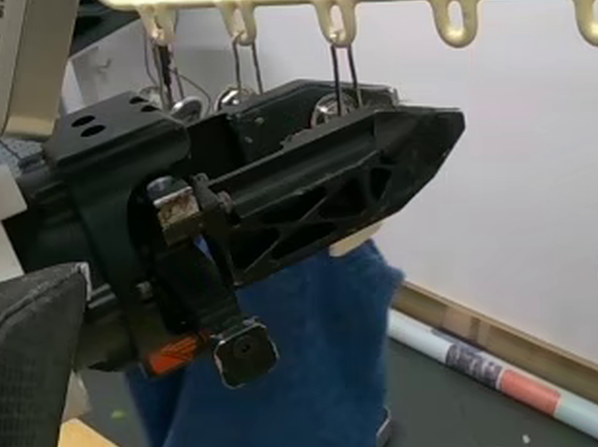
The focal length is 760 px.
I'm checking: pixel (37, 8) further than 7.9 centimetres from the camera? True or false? True
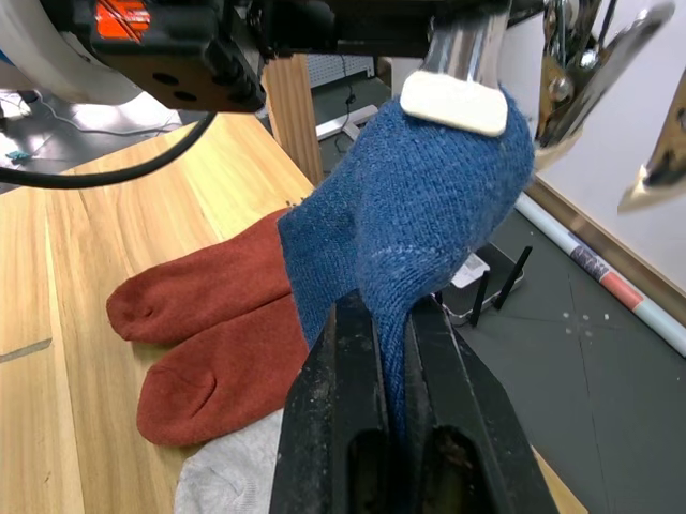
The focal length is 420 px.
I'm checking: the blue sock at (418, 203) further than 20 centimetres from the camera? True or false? False
